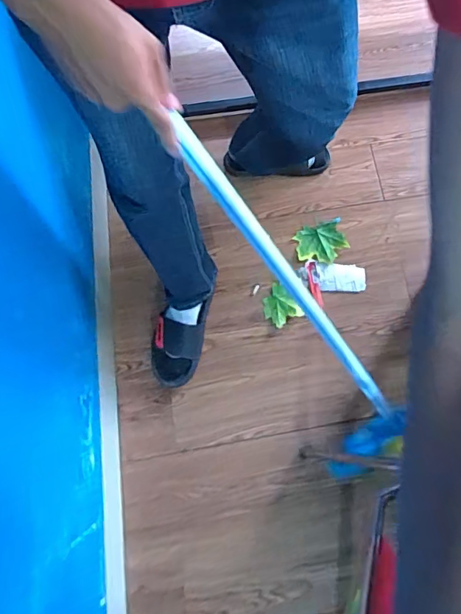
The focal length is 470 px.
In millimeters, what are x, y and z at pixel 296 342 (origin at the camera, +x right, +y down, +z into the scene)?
(156, 70, 1114)

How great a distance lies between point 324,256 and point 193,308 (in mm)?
348

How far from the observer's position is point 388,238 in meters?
1.183

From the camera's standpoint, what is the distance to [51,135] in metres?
0.969

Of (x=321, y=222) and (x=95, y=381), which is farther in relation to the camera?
(x=321, y=222)

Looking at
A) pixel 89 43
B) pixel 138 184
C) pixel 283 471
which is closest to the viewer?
pixel 89 43

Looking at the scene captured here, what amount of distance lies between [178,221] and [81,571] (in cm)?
61.5

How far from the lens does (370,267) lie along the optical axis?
1179mm

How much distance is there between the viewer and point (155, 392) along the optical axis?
3.981ft

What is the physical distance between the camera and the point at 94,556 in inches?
39.88

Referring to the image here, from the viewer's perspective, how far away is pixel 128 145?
66.7cm

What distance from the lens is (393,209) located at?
1184 mm

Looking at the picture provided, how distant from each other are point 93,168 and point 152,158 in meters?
0.527

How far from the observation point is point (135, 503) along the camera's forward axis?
3.889 feet

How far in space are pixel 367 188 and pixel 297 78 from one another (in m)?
0.634

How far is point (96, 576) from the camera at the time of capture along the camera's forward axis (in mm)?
1011

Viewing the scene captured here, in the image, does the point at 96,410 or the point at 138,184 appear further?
the point at 96,410

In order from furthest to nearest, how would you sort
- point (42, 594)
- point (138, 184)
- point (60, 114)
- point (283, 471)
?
point (283, 471), point (60, 114), point (42, 594), point (138, 184)

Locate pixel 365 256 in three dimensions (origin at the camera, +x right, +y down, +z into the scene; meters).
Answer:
(0.349, -0.135, 1.185)

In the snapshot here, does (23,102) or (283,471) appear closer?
(23,102)

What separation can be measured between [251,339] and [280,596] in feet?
1.682

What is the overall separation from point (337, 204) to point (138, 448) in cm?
75.8

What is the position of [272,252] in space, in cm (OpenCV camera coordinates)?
(5.4, -7.0, 57.9)
